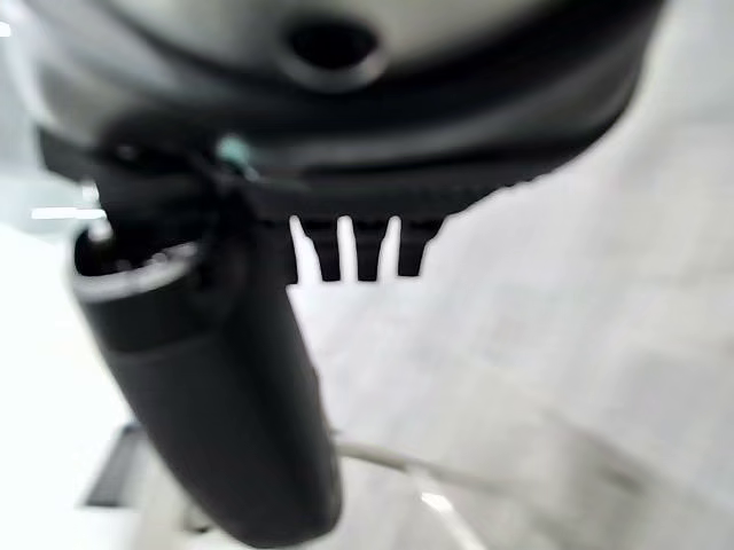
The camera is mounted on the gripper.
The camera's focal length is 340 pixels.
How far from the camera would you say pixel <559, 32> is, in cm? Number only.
4.4
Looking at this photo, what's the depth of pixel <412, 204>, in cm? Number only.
7.4
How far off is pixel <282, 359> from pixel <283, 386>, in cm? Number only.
0.5
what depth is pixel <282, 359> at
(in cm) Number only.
6.0
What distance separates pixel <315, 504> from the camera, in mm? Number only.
71
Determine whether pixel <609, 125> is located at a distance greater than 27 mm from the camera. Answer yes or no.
yes
